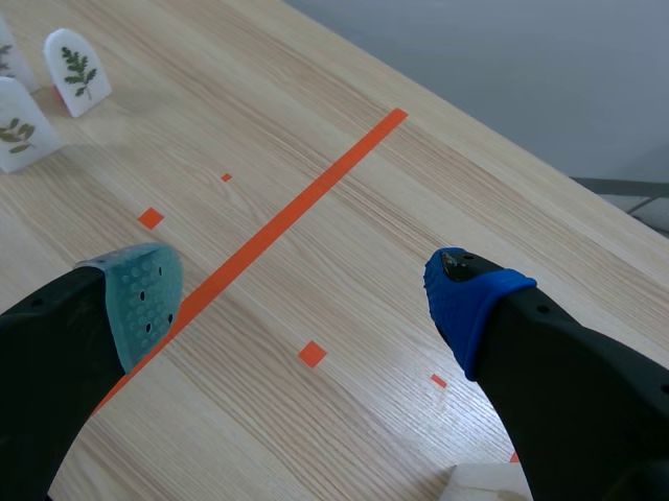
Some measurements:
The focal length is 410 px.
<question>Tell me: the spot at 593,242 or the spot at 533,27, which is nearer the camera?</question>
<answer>spot at 593,242</answer>
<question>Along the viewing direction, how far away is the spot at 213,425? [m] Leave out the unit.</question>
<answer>0.335</answer>
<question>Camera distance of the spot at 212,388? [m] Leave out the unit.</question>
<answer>0.347</answer>
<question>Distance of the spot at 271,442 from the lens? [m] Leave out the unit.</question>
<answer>0.335</answer>
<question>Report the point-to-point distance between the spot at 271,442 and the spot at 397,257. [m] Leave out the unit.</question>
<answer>0.216</answer>
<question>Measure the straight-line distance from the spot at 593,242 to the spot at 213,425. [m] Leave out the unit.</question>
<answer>0.460</answer>
